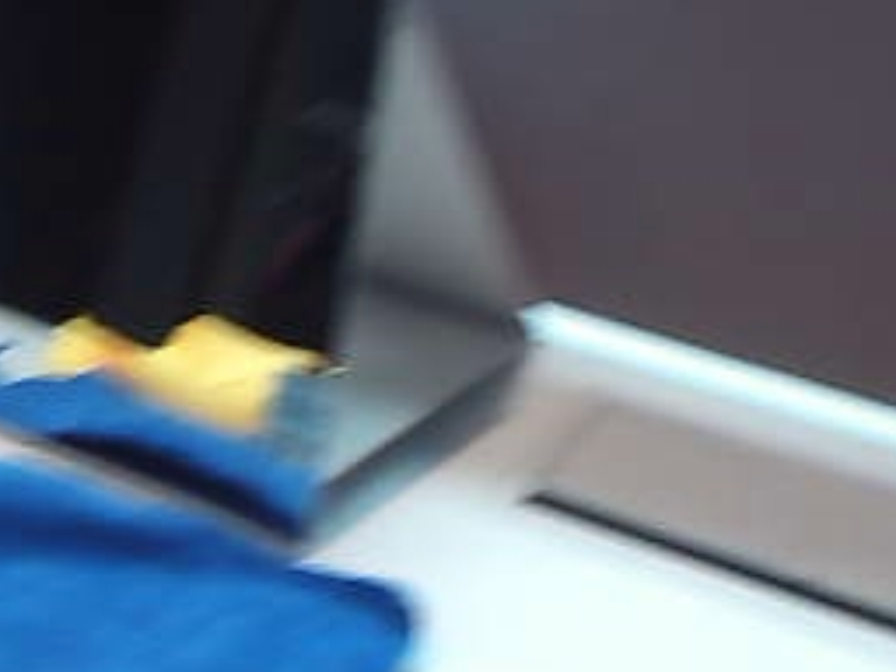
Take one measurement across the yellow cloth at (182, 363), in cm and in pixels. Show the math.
Real size ≈ 3.8 cm
Edges: (170, 404), (197, 318)
Size in the image = √((197 − 170)² + (404 − 318)²) = 90 px
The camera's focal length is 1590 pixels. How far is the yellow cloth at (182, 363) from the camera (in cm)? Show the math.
Depth = focal length × real size ÷ size in the image = 1590 × 3.8 ÷ 90 = 67.1 cm
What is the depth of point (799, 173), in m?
0.669
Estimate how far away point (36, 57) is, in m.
0.618
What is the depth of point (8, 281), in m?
0.654
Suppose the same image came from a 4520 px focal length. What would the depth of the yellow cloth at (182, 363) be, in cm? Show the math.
Depth = focal length × real size ÷ size in the image = 4520 × 3.8 ÷ 90 = 190.8 cm
